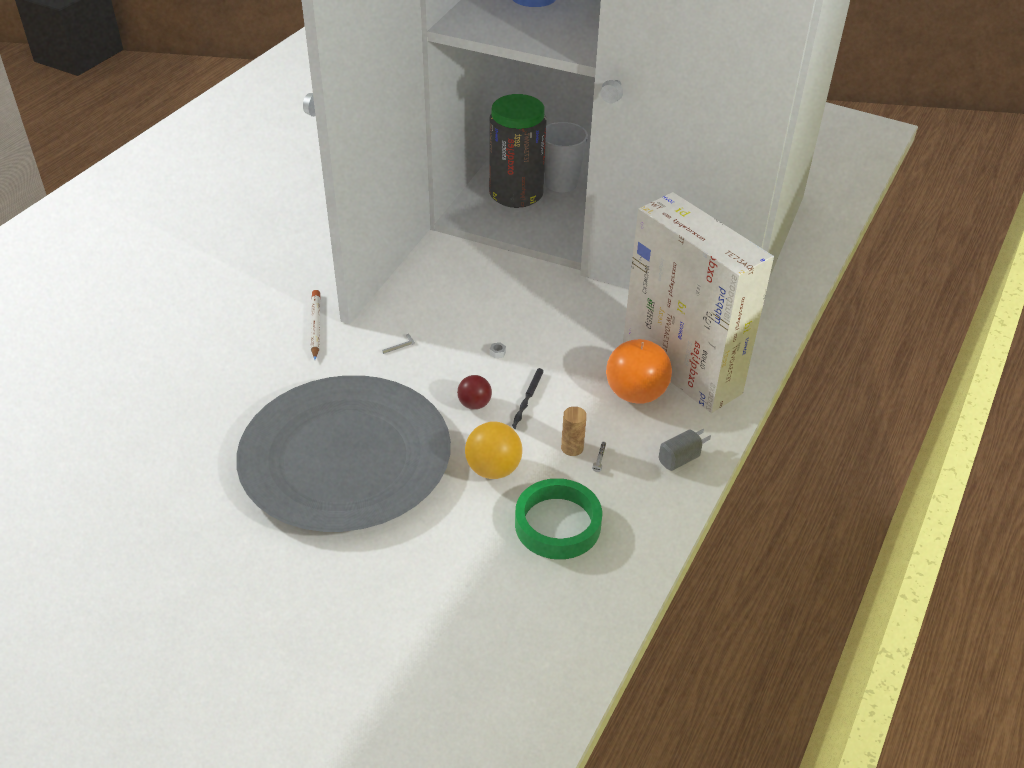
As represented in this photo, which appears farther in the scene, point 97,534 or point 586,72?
point 586,72

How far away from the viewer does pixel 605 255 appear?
150.4cm

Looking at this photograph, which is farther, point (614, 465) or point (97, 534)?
point (614, 465)

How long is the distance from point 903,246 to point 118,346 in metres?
2.45

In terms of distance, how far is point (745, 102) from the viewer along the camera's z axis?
4.187 feet

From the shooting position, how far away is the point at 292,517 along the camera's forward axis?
1.21 metres

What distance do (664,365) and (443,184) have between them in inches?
18.90

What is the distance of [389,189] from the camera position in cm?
145.3

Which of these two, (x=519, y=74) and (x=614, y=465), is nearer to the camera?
(x=614, y=465)

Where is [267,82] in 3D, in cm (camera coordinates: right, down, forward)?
(-43.3, -53.4, 193.5)

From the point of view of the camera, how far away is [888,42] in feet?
11.94

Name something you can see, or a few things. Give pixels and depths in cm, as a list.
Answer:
- plug (681, 449): 126.5 cm
- box (696, 297): 127.9 cm

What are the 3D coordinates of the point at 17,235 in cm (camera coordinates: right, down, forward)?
(-72.2, -21.7, 159.7)

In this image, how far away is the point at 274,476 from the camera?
4.125 ft

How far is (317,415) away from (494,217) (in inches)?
18.15

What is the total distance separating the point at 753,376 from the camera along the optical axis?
4.607ft

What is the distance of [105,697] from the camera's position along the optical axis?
3.478 ft

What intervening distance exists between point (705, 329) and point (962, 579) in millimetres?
1362
